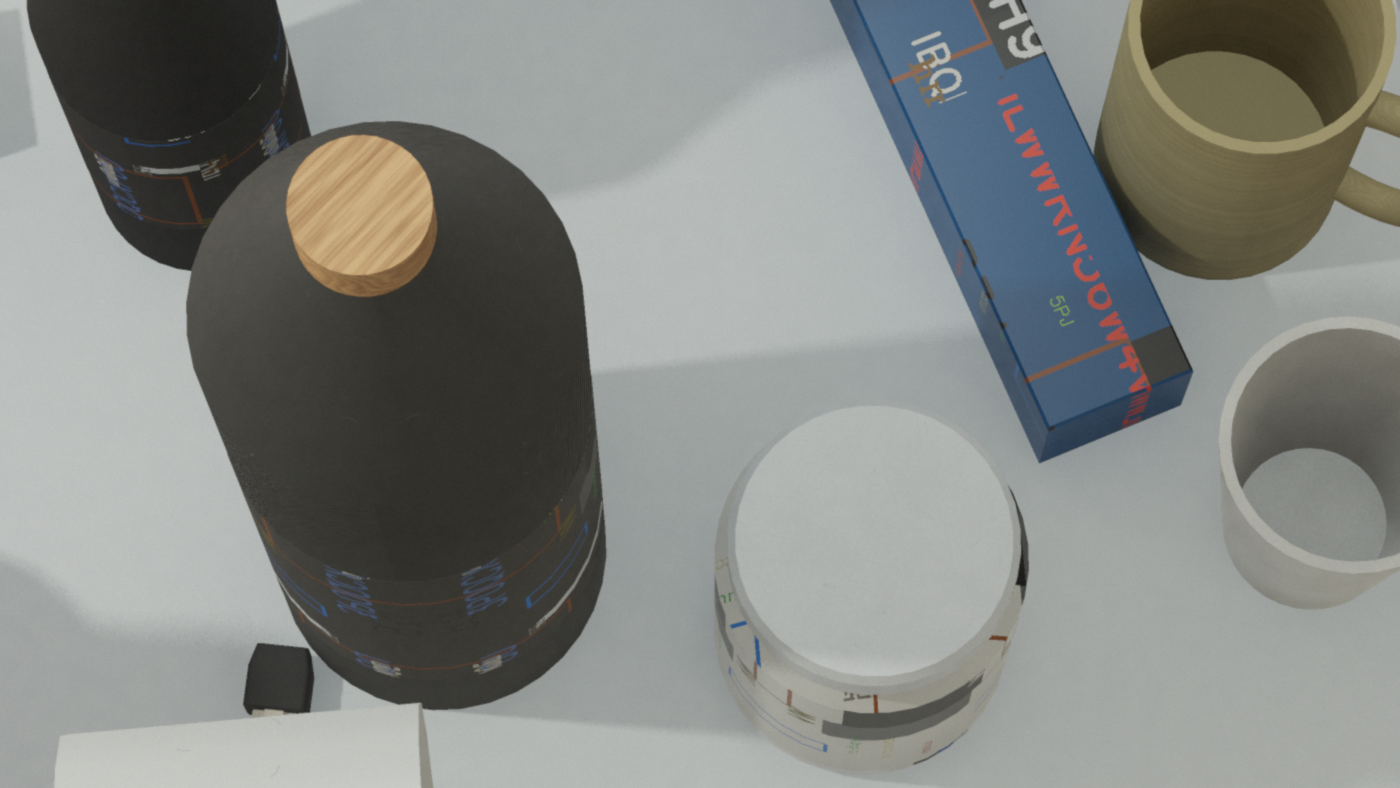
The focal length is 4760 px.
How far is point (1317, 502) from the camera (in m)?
1.273
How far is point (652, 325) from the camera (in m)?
1.291
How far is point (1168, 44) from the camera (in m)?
1.290
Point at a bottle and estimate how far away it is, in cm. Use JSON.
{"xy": [408, 407], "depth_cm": 101.7}
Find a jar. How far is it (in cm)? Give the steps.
Pixel: (867, 586)
Edges: (714, 587), (1026, 587)
Size in pixels = 1026 − 714 = 312 px
Actual size ≈ 7.7 cm
Distance = focal length × actual size ÷ size in pixels = 4760 × 7.7 ÷ 312 = 117.5 cm
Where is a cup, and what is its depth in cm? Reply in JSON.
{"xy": [1315, 463], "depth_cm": 127.6}
